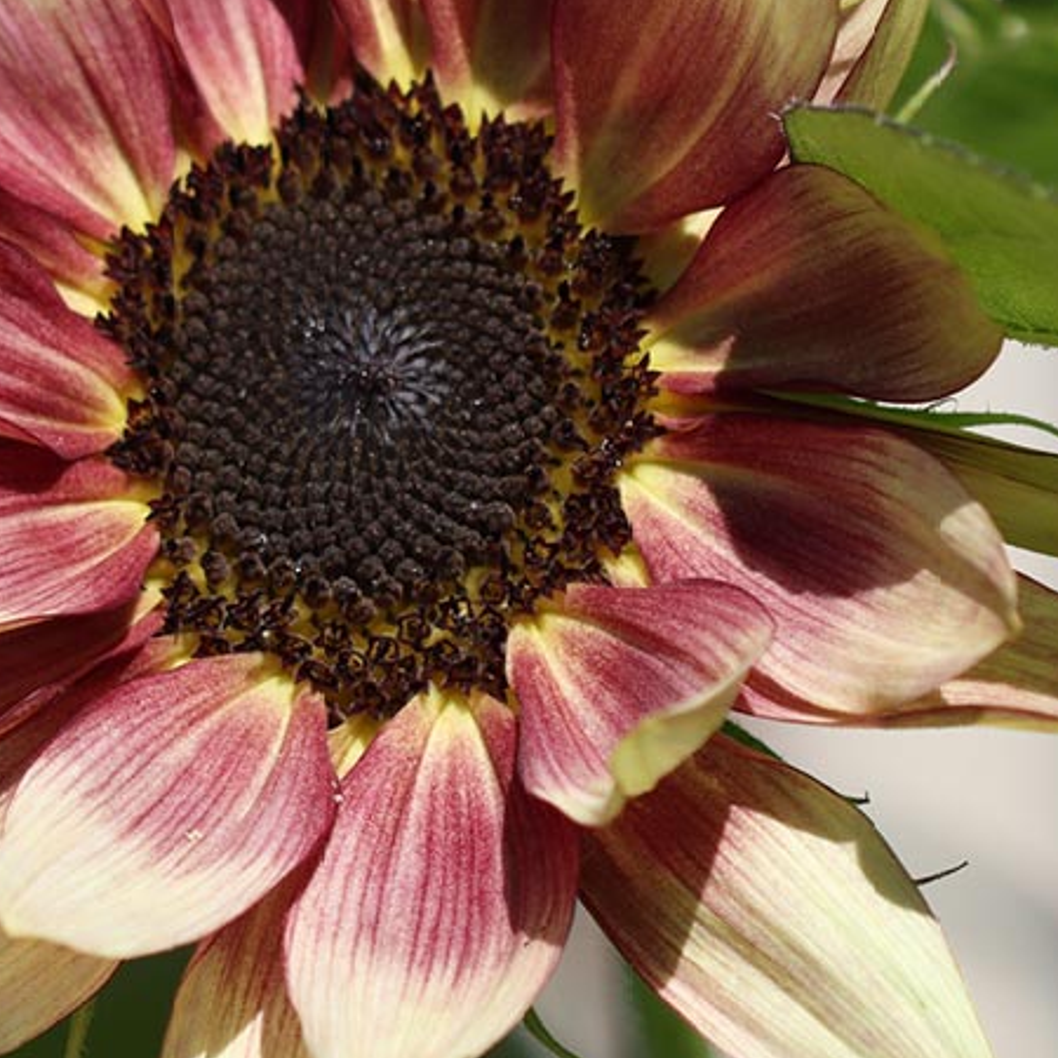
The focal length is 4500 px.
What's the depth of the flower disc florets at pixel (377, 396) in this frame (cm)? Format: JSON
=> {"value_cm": 34.5}
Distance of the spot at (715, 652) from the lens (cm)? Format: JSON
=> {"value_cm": 29.4}
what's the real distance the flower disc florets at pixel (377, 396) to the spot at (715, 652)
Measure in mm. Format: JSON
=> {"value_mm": 58}
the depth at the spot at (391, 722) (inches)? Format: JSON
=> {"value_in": 12.9}
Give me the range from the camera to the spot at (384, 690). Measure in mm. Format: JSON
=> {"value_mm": 330}
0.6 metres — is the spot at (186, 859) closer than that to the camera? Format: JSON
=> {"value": true}
